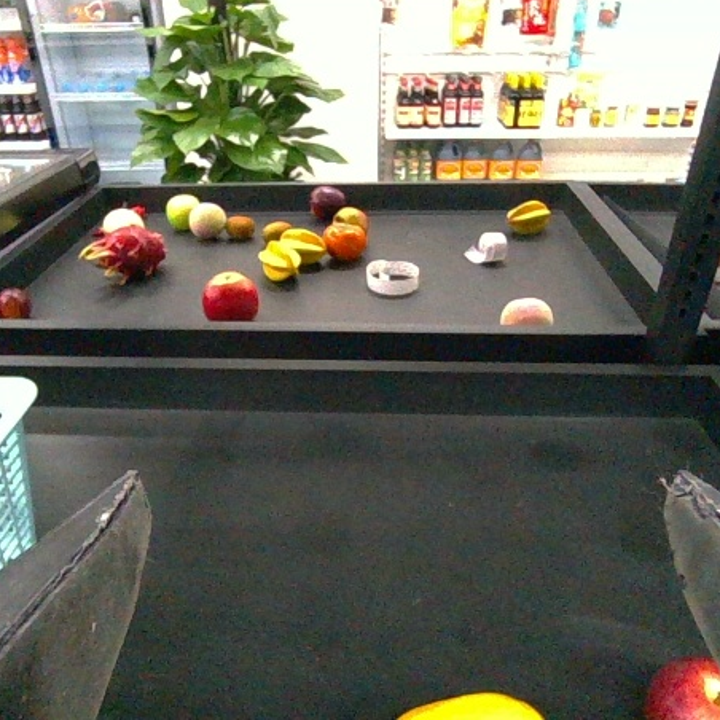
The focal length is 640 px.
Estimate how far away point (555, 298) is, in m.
1.12
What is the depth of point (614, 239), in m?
1.19
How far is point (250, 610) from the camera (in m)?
0.60
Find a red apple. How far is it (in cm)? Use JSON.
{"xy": [230, 293], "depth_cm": 103.2}
